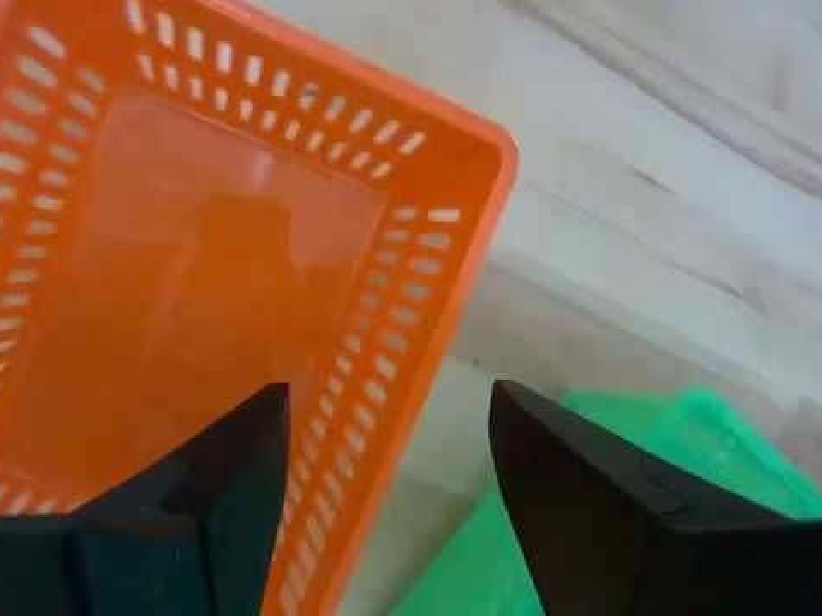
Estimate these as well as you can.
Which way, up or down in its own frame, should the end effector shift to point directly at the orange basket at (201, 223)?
Up

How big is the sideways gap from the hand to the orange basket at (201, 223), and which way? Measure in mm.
Left 53 mm

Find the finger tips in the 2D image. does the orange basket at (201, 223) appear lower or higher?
Higher

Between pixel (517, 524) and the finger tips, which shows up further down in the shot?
Pixel (517, 524)

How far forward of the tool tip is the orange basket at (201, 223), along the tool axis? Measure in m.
0.070 m

